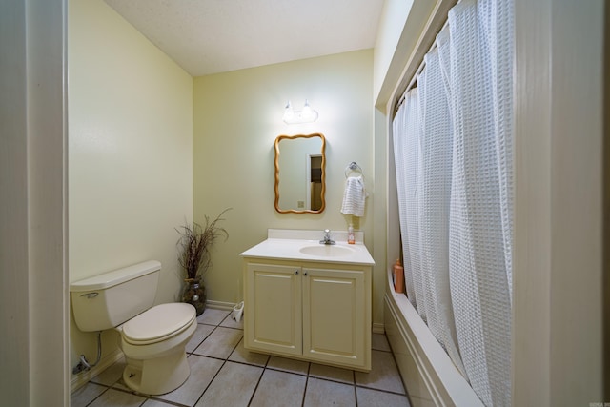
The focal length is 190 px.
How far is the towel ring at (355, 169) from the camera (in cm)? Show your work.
Edges: (344, 173), (363, 173)
True size ~ 16.4 cm
Size in pixels = 363 - 344 = 19 px
Depth = focal length * true size / size in pixels = 190 * 16.4 / 19 = 164.0 cm
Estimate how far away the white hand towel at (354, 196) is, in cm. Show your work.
Edges: (358, 176), (352, 215)
True size ~ 34.0 cm
Size in pixels = sqrt((358 - 352)**2 + (215 - 176)**2) = 39 px
Depth = focal length * true size / size in pixels = 190 * 34.0 / 39 = 165.6 cm
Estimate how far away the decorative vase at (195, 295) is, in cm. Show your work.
Edges: (197, 278), (197, 316)
True size ~ 35.6 cm
Size in pixels = 316 - 278 = 38 px
Depth = focal length * true size / size in pixels = 190 * 35.6 / 38 = 178.0 cm
